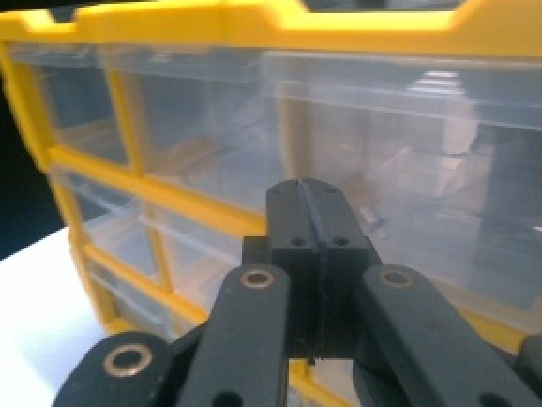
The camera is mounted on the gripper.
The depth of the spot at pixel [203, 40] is 15.8 centimeters.
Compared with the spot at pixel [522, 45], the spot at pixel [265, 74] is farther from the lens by 5.2 centimeters.
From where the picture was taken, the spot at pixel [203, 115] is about 19.2 centimeters away.
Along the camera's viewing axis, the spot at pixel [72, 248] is 37.3 centimeters out.
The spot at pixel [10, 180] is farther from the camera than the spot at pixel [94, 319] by 63.6 centimeters.
